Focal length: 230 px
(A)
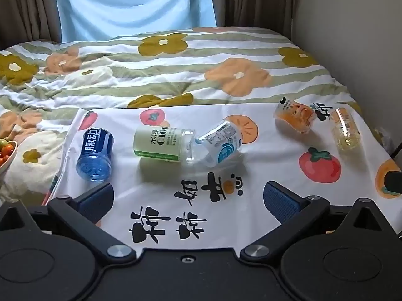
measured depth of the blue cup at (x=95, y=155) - 0.378 m
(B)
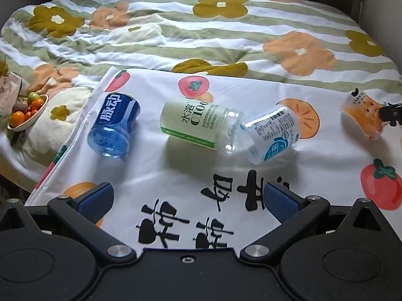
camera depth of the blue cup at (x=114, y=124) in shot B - 0.314 m
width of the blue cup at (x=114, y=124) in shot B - 0.057 m
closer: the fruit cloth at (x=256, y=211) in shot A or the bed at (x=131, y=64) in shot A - The fruit cloth
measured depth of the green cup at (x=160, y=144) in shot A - 0.397 m
